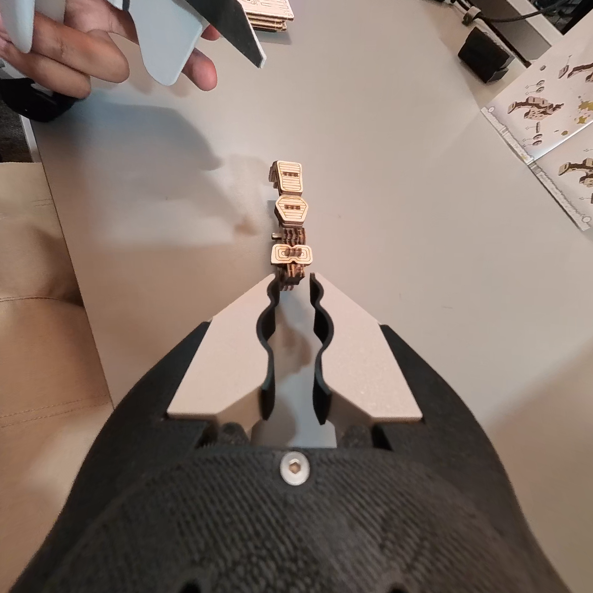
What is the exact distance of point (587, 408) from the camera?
0.606 ft

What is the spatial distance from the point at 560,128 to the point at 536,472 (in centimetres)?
31.9

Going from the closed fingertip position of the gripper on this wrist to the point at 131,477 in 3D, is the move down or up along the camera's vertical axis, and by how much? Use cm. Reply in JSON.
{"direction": "down", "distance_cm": 5.2}

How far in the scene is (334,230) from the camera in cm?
19.1

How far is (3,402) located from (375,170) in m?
0.318

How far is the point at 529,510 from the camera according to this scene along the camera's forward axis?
0.496ft

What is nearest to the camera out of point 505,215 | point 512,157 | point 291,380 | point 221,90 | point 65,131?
point 291,380

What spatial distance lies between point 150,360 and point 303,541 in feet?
0.410

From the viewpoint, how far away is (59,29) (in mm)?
132

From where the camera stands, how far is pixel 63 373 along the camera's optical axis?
0.174m

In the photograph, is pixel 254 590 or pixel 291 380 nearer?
pixel 254 590

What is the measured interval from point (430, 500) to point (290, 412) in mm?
105

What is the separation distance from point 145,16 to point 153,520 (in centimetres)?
21.9

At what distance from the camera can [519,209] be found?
9.69 inches

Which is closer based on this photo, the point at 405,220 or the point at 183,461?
the point at 183,461

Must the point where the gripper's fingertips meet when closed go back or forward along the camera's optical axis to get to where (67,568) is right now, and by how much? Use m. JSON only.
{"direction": "back", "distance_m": 0.114}

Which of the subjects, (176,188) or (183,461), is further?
(176,188)

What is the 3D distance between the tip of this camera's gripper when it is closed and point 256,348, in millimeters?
78

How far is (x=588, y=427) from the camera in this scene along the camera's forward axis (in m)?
0.179

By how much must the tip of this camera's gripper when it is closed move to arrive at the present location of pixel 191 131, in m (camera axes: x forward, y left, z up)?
(0.041, 0.082, 0.114)

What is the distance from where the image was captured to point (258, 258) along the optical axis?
0.170m

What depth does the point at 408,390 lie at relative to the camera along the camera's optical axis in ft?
0.229

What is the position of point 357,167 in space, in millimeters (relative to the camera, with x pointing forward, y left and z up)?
(219, -54, 113)

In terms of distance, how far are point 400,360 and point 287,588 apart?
0.059 m

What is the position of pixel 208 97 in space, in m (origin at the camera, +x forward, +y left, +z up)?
(0.209, 0.074, 0.167)

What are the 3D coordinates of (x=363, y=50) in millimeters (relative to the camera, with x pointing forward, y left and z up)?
(282, -76, 279)

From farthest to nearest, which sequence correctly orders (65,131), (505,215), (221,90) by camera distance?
(505,215), (221,90), (65,131)
